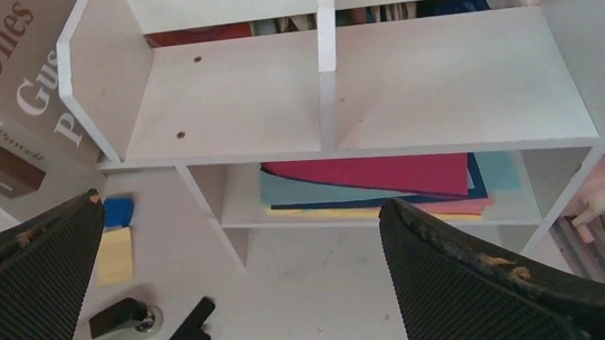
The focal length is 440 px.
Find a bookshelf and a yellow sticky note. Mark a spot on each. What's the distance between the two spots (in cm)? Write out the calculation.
Bookshelf: pixel (504, 78), depth ≈ 35.2 cm
Yellow sticky note: pixel (114, 261), depth ≈ 61.6 cm
Offset in the image plane ≈ 44.3 cm
Depth offset = 61.6 - 35.2 = 26.4 cm
Total distance = √(offset in the image plane² + depth offset²) = √(44.3² + 26.4²) = 51.6 cm
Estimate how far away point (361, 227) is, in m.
0.570
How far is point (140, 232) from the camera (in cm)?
64.0
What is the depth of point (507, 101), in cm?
34.0
